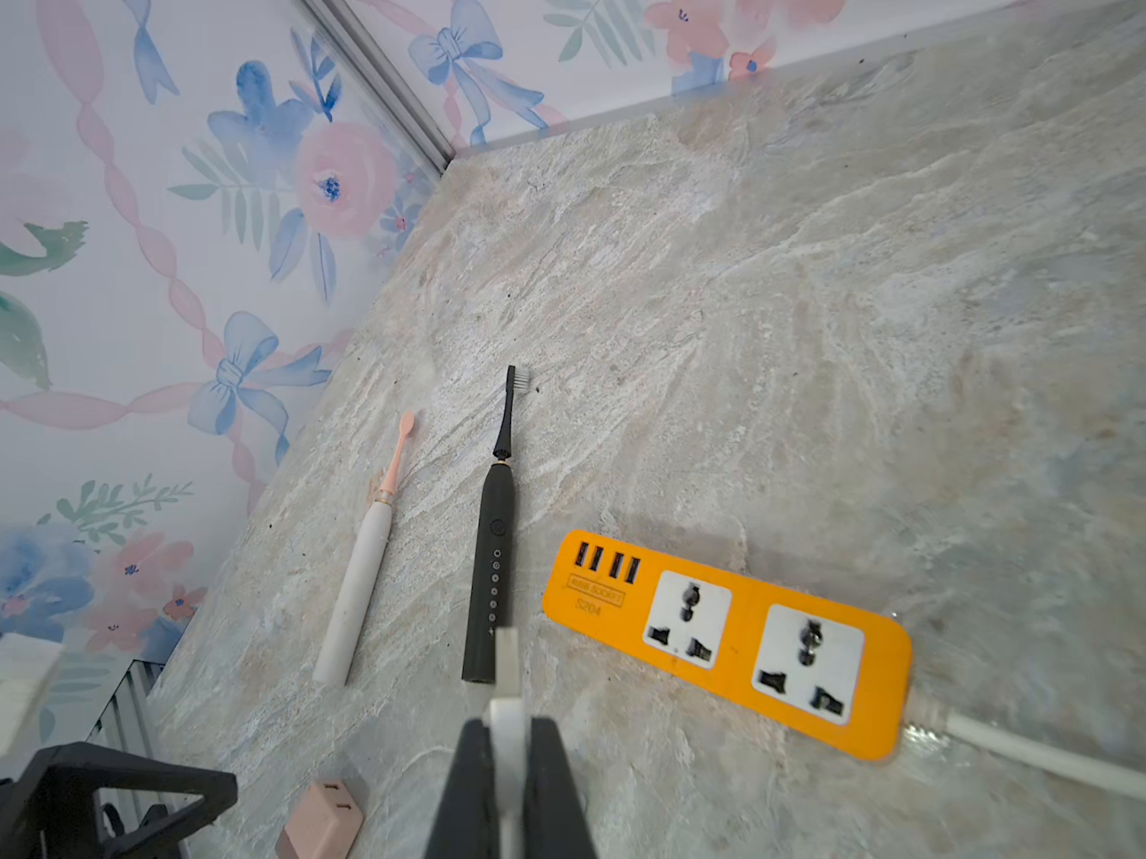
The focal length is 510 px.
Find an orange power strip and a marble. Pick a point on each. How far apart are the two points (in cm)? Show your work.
Orange power strip: at (728, 637), depth ≈ 22.0 cm
Marble: at (845, 315), depth ≈ 28.0 cm
Offset in the image plane ≈ 17.0 cm
Depth offset = 28.0 − 22.0 = 6.0 cm
Distance = √(offset in the image plane² + depth offset²) = √(17.0² + 6.0²) = 18.0 cm
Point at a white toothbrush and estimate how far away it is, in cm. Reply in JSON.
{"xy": [363, 583], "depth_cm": 40.2}
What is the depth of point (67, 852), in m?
0.225
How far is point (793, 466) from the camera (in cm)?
26.3
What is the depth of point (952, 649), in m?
0.200
